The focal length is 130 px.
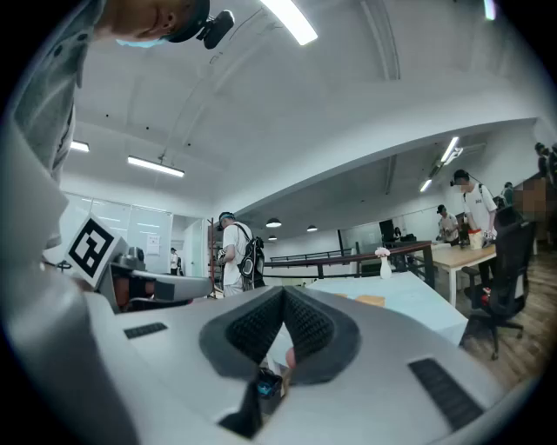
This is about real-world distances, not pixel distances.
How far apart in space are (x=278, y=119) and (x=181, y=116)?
6.539ft

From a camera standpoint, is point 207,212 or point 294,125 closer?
point 294,125

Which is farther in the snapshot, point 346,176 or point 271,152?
point 346,176

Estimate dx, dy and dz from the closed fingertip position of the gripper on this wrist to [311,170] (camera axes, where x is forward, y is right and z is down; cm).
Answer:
(170.1, 39.9, -79.1)

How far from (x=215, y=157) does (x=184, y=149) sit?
829 millimetres

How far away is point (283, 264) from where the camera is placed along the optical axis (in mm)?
1941

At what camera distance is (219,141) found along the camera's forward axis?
2608 millimetres

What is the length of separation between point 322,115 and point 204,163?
9.835 feet

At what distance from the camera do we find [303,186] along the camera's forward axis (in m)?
2.023

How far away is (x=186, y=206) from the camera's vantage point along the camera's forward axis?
3.189m

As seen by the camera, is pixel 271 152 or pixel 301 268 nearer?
pixel 271 152

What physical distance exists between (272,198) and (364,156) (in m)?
1.574

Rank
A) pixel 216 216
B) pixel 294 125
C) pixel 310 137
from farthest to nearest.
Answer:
1. pixel 216 216
2. pixel 294 125
3. pixel 310 137

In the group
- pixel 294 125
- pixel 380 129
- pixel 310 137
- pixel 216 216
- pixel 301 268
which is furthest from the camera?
pixel 301 268

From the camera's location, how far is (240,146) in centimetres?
284.8

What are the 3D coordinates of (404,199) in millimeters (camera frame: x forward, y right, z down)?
(4647, 5403, -1005)

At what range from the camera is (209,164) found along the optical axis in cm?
304.8

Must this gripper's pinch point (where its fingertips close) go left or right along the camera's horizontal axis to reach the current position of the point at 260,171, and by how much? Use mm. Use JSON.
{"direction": "left", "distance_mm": 464}

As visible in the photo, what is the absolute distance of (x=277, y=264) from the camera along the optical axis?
2016 millimetres

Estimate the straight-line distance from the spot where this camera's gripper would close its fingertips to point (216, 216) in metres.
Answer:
3.837

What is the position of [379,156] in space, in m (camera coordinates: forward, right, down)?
(1.327, 1.183, -0.821)

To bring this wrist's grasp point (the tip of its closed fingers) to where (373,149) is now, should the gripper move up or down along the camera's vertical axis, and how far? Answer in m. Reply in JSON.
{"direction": "up", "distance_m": 0.940}

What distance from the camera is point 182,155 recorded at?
2.589m

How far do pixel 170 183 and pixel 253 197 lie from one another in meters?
2.538

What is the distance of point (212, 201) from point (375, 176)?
5.661 metres

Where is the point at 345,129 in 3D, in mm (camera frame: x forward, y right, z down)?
(1568, 894, -1330)

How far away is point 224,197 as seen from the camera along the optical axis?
332.6 cm
